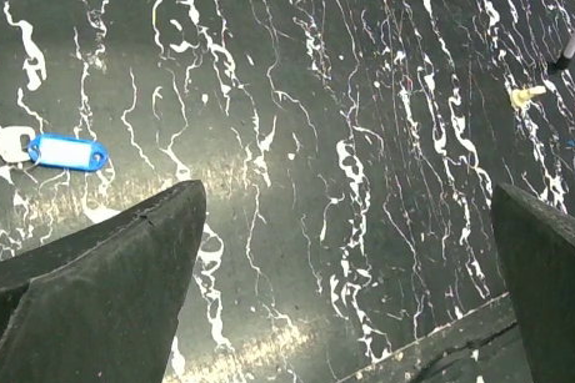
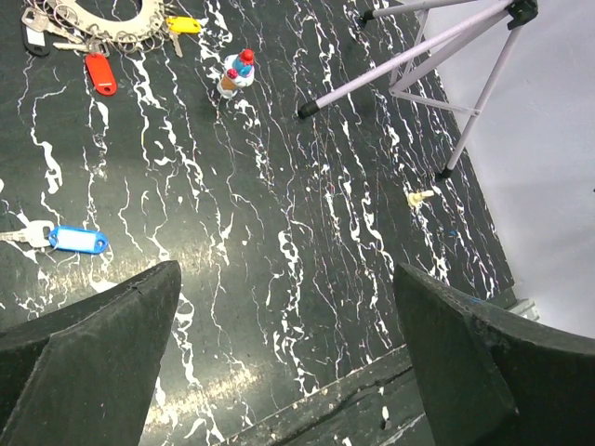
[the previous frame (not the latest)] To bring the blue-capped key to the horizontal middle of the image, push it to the right.
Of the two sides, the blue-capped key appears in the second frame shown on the left.
